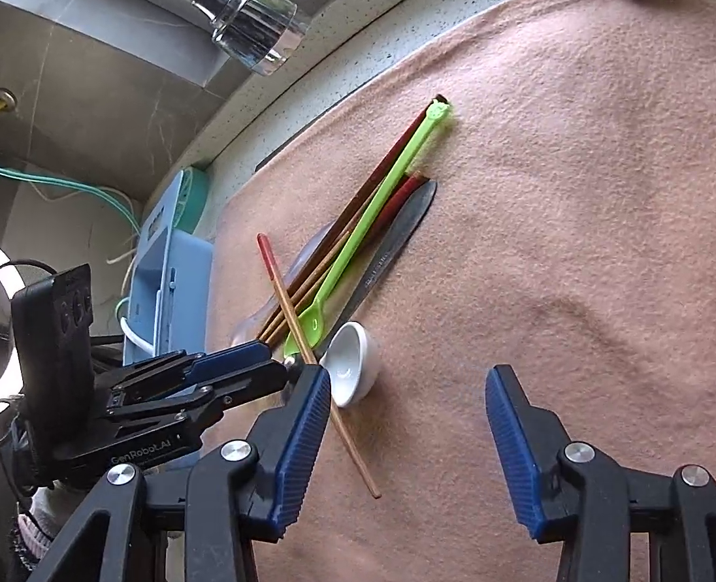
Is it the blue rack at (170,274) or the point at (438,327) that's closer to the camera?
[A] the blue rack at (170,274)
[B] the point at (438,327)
[B]
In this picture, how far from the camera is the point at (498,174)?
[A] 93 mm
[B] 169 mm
[B]
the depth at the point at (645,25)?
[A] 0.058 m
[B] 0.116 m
[B]
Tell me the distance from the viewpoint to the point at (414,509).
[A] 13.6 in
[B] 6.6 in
[B]
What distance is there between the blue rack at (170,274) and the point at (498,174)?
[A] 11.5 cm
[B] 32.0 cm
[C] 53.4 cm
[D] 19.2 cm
[B]
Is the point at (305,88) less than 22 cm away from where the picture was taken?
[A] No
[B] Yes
[A]
